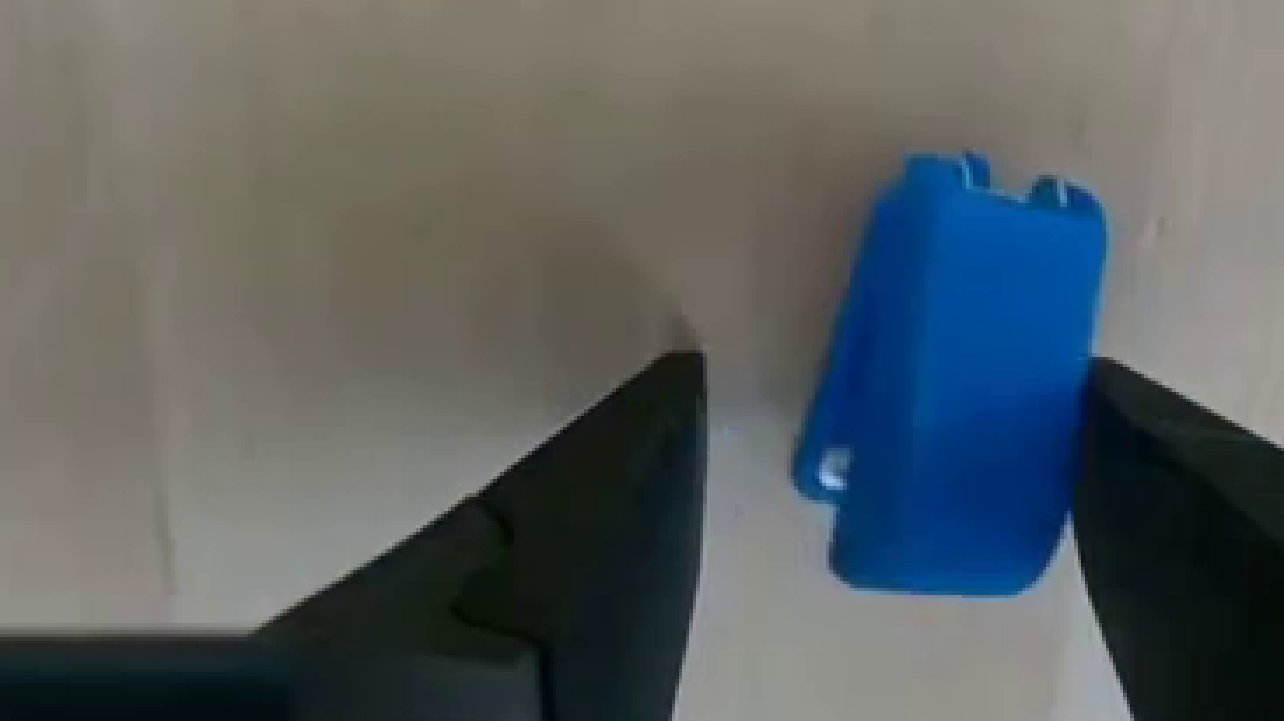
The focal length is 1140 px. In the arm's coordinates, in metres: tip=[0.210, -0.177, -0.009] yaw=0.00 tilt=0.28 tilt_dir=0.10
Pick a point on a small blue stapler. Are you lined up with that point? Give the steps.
Small blue stapler: at (946, 411)
Where the gripper would land: (901, 405)
Gap right in the picture ≈ 0.000 m
Gap up in the picture ≈ 0.005 m
Picture right, in the arm's axes = (cos(yaw), sin(yaw)) = (cos(0.00), sin(0.00)) = (1.000, 0.000)
Picture up, in the arm's axes = (-sin(yaw), cos(yaw)) = (0.000, 1.000)
Move = gap right · picture right + gap up · picture up = 0.000 · (1.000, 0.000) + 0.005 · (0.000, 1.000) = (0.000, 0.005) m
Target = tip + move = (0.210, -0.177) + (0.000, 0.005) = (0.210, -0.172) m
Distance to move = √(0.000² + 0.005²) = 0.005 m
Lined up (within 0.02 m)? 0.005 < 0.02, so yes
